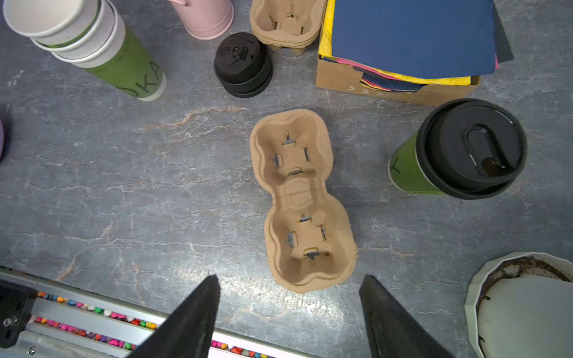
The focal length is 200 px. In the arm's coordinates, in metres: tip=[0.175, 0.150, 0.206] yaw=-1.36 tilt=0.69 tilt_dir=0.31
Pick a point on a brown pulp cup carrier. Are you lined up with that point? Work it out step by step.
Brown pulp cup carrier: at (311, 245)
Where the gripper would land if lowered vertically: (299, 242)
Error right in the image ≈ 0.017 m
Error up in the image ≈ -0.004 m
Image right, in the arm's axes = (cos(yaw), sin(yaw)) = (cos(-1.36), sin(-1.36)) = (0.209, -0.978)
Image up, in the arm's axes = (-sin(yaw), cos(yaw)) = (0.978, 0.209)
Move = error right × image right + error up × image up = 0.017 × (0.209, -0.978) + (-0.004) × (0.978, 0.209) = (0.000, -0.017) m
New position = tip + move = (0.175, 0.150) + (0.000, -0.017) = (0.175, 0.133) m
Distance to move = √(0.000² + (-0.017)²) = 0.017 m
Lined up (within 0.02 m)? 0.017 < 0.02, so yes
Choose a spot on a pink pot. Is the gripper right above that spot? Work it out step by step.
Pink pot: at (206, 16)
Where the gripper would land if lowered vertically: (299, 242)
Error right in the image ≈ -0.142 m
Error up in the image ≈ 0.323 m
Image right, in the arm's axes = (cos(yaw), sin(yaw)) = (cos(-1.36), sin(-1.36)) = (0.209, -0.978)
Image up, in the arm's axes = (-sin(yaw), cos(yaw)) = (0.978, 0.209)
Move = error right × image right + error up × image up = -0.142 × (0.209, -0.978) + 0.323 × (0.978, 0.209) = (0.286, 0.206) m
New position = tip + move = (0.175, 0.150) + (0.286, 0.206) = (0.461, 0.356) m
Distance to move = √(0.286² + 0.206²) = 0.352 m
Lined up (within 0.02 m)? 0.352 ≥ 0.02, so no
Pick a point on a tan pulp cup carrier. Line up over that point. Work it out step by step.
Tan pulp cup carrier: at (285, 21)
Where the gripper would land if lowered vertically: (299, 242)
Error right in the image ≈ -0.019 m
Error up in the image ≈ 0.329 m
Image right, in the arm's axes = (cos(yaw), sin(yaw)) = (cos(-1.36), sin(-1.36)) = (0.209, -0.978)
Image up, in the arm's axes = (-sin(yaw), cos(yaw)) = (0.978, 0.209)
Move = error right × image right + error up × image up = -0.019 × (0.209, -0.978) + 0.329 × (0.978, 0.209) = (0.318, 0.087) m
New position = tip + move = (0.175, 0.150) + (0.318, 0.087) = (0.493, 0.237) m
Distance to move = √(0.318² + 0.087²) = 0.330 m
Lined up to begin with (within 0.02 m)? 0.330 ≥ 0.02, so no
